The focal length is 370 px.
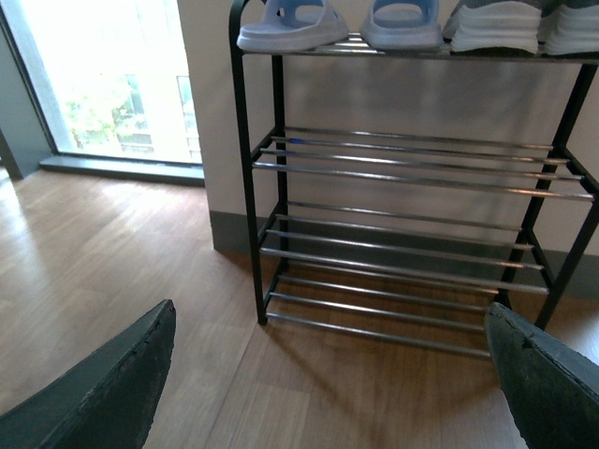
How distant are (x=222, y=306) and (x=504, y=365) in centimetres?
77.6

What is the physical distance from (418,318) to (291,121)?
1.566 feet

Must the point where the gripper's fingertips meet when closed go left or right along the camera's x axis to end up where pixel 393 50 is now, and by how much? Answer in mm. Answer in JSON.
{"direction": "right", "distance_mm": 110}

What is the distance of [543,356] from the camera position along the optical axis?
7.8 centimetres

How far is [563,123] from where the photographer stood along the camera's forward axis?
1.986 feet

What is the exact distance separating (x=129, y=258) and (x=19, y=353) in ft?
1.038

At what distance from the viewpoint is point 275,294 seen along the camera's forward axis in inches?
31.91

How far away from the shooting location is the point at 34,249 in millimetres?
1030

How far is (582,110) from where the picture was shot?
61.1 centimetres

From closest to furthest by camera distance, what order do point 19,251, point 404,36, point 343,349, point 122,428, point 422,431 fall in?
point 122,428 < point 404,36 < point 422,431 < point 343,349 < point 19,251

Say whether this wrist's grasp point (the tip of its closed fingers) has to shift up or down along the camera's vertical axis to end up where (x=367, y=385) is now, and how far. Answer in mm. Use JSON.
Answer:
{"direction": "down", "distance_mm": 255}

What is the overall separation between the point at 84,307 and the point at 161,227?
0.319 m

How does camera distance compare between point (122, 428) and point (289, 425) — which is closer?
point (122, 428)

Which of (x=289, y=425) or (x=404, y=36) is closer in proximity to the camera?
(x=404, y=36)

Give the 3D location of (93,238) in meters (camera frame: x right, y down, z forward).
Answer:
(-0.594, 0.027, 1.064)

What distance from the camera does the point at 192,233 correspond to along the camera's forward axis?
3.487ft

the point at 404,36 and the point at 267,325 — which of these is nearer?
the point at 404,36

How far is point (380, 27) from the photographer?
1.496 feet

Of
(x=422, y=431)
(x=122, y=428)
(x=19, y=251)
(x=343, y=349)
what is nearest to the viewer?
(x=122, y=428)

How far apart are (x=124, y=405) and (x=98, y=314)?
866 mm

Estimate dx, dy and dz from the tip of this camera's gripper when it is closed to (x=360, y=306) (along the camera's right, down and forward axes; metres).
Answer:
(0.125, 0.146, 0.710)

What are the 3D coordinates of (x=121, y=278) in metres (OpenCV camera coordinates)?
(-0.442, 0.123, 0.918)

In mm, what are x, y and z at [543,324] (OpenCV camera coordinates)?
(408, 160, 619)

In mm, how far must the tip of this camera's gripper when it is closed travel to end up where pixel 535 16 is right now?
449

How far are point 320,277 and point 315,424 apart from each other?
35.0 centimetres

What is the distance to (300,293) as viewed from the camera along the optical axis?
84.1 centimetres

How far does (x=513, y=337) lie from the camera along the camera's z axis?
87 millimetres
